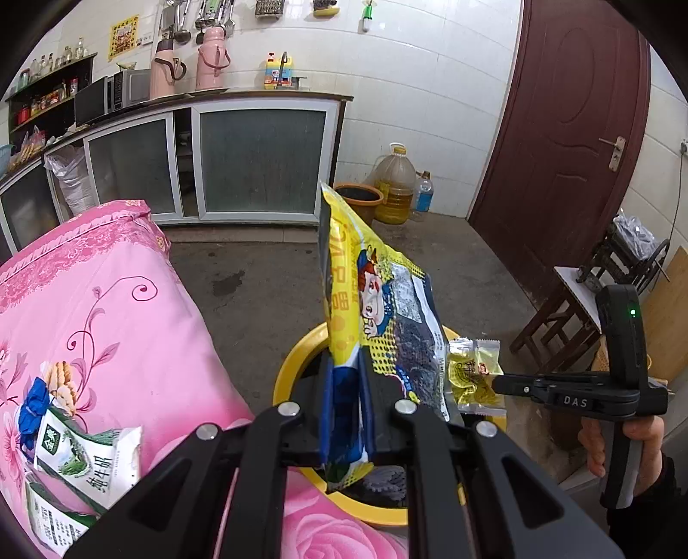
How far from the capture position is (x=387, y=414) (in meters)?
0.07

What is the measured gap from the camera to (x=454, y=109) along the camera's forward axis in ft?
4.35

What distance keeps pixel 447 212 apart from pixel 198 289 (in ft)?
5.88

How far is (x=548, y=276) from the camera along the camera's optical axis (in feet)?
3.75

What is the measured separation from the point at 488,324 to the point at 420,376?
1131 millimetres

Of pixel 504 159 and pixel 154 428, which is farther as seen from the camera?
pixel 504 159

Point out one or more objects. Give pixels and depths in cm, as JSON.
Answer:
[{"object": "pink-clothed desk", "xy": [128, 310], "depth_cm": 23.0}, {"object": "large yellow snack bag", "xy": [379, 301], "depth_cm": 15.0}]

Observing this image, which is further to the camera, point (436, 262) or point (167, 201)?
point (436, 262)

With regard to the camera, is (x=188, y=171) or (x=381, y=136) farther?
(x=381, y=136)

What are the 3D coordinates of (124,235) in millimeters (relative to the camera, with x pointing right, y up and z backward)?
(-378, 98, -331)

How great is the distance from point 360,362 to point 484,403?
0.20 metres

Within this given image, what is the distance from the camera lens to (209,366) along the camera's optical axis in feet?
0.73

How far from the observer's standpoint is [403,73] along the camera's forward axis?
1.16 meters

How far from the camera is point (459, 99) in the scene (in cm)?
127.3

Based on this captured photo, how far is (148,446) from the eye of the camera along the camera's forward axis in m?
0.14

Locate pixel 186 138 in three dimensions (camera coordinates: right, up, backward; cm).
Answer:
(-70.1, 68.7, -87.5)

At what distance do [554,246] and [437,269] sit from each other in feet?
2.33

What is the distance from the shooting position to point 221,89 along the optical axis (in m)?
0.98
